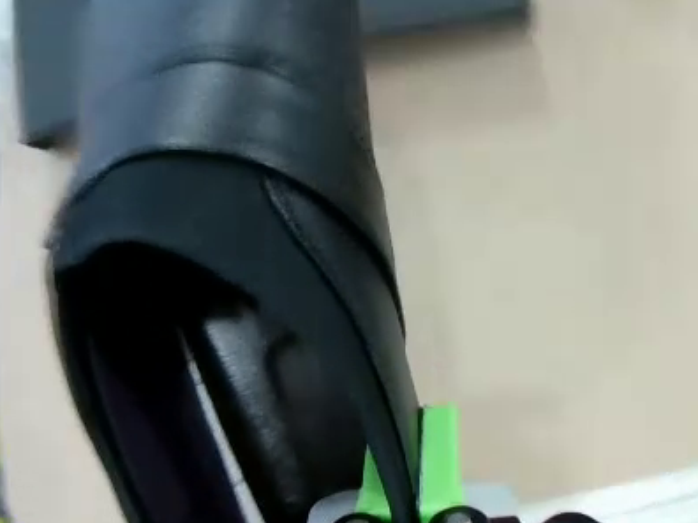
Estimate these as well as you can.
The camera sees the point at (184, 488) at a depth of 13.8 cm.
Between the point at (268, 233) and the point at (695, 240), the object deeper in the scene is the point at (695, 240).
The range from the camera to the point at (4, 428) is 51.2 cm.
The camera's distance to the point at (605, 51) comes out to 48.0 cm.
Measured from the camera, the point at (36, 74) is 49.4 cm away.
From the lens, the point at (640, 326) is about 43.2 cm away.
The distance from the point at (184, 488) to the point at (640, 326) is 38.6 cm.
